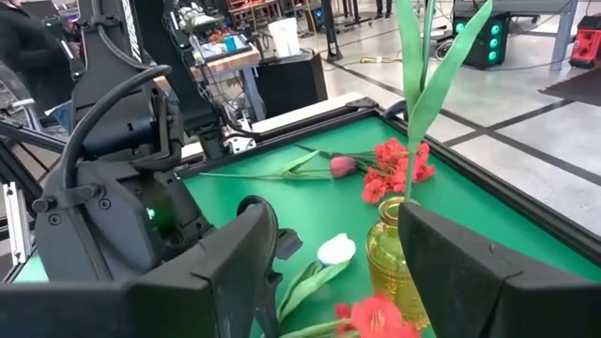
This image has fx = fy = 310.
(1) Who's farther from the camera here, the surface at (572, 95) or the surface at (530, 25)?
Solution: the surface at (530, 25)
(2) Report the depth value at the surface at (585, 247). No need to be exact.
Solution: 12 inches
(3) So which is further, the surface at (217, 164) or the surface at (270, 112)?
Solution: the surface at (270, 112)
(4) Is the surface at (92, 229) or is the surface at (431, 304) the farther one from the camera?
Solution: the surface at (92, 229)
